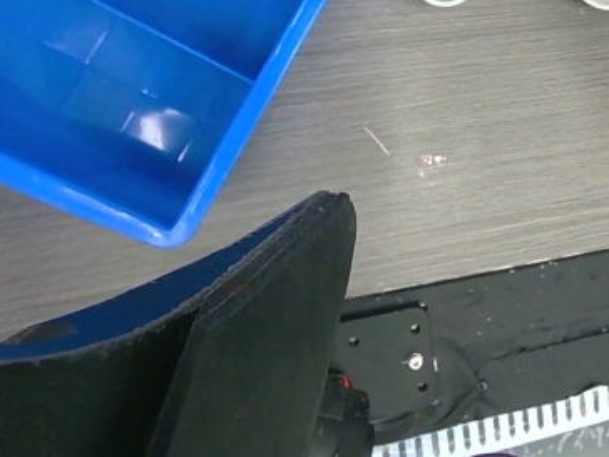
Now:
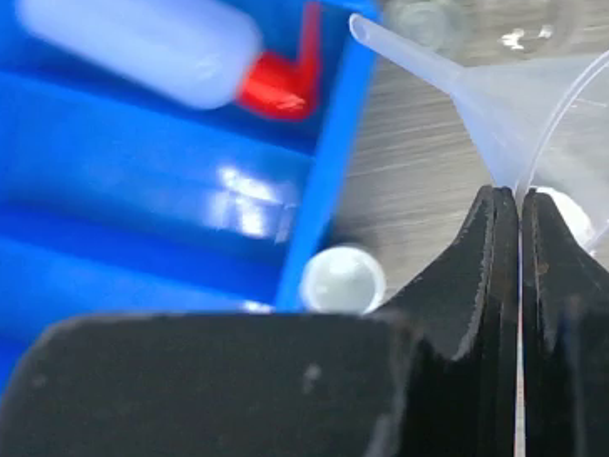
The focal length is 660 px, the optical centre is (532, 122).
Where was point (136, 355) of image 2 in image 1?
on the gripper
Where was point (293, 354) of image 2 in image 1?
on the gripper
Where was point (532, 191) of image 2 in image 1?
moved
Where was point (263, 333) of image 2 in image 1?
on the gripper
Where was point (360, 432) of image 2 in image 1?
on the gripper
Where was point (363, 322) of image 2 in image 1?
on the gripper
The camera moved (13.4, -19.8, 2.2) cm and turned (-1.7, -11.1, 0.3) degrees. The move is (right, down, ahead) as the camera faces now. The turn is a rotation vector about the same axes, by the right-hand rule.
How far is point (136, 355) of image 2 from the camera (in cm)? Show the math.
In image 1: it moves with the camera, so can't triangulate
Depth ≈ 3.2 cm
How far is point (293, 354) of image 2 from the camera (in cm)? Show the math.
In image 1: it moves with the camera, so can't triangulate
Depth ≈ 3.3 cm
